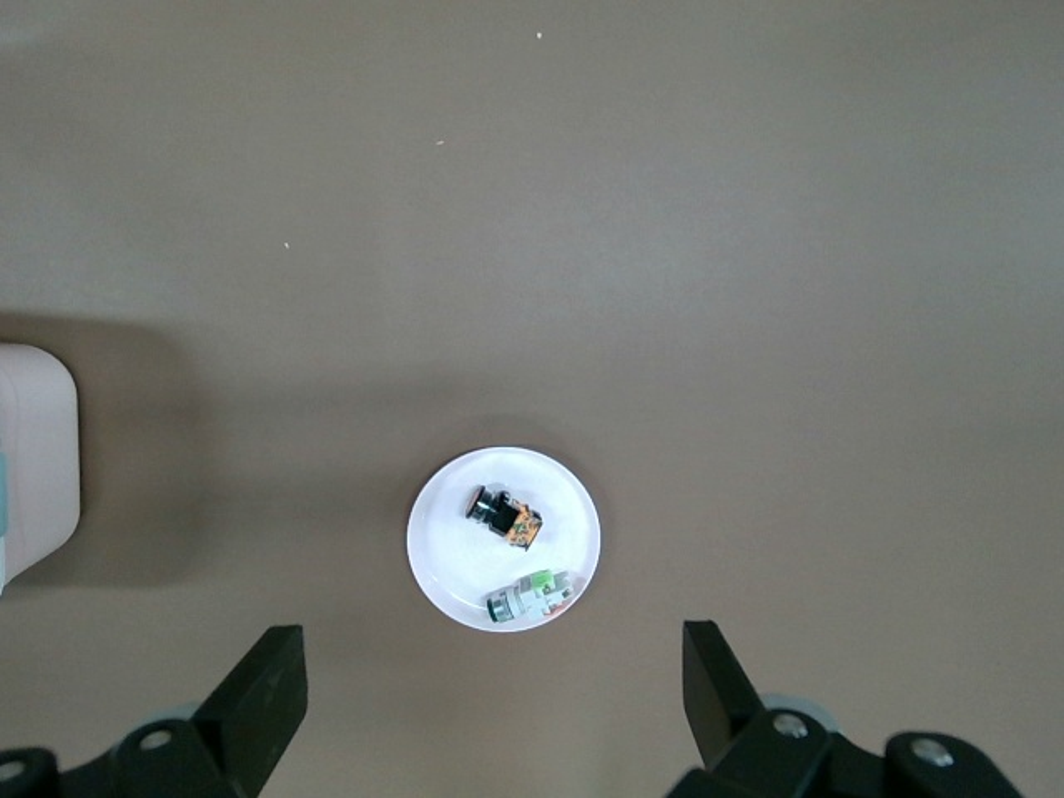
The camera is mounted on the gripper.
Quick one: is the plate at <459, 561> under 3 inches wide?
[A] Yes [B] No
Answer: B
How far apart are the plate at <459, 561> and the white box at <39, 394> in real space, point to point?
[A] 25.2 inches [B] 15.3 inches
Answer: B
